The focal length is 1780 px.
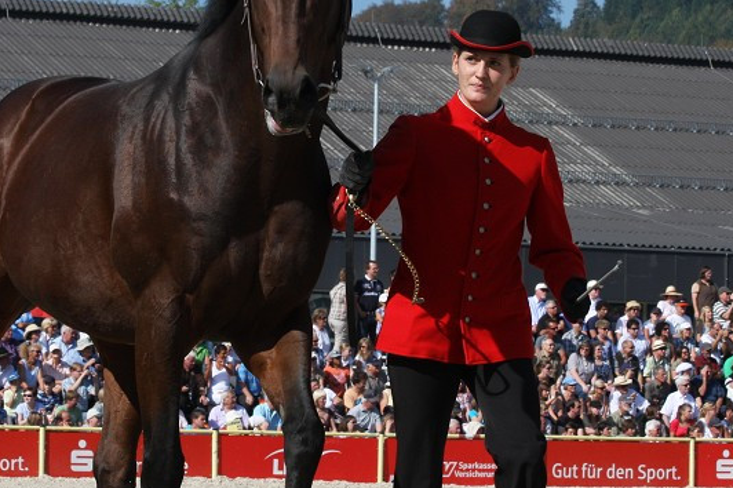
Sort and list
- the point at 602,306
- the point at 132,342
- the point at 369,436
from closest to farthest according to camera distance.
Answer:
the point at 132,342 → the point at 369,436 → the point at 602,306

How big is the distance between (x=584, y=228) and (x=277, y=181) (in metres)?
28.0

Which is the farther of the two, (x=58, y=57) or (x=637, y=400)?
(x=58, y=57)

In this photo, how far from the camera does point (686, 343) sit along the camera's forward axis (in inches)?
778

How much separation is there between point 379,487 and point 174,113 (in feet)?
34.3

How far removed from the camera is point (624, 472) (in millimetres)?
17995

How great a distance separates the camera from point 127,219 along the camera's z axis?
6390mm

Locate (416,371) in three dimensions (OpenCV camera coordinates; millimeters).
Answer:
(170, 432, 6033)

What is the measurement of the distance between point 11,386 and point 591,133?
23.8 metres

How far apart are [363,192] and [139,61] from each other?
31.8m

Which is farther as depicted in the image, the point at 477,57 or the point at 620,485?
the point at 620,485

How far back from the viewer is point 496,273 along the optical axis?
6.12 metres

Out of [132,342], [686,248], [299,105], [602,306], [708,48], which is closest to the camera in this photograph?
[299,105]

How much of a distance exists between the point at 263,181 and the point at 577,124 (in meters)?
33.9

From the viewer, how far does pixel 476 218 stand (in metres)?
6.08

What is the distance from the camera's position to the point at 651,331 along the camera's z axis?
1969 centimetres

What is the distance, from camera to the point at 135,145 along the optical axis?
256 inches

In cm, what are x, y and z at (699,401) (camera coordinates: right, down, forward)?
(354, 168, 1898)

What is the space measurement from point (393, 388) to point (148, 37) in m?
33.2

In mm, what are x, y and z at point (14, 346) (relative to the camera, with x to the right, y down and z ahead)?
(-3629, 1058, 18361)

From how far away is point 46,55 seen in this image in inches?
1465

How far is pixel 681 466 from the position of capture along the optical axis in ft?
59.7

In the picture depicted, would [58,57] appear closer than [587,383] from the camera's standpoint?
No
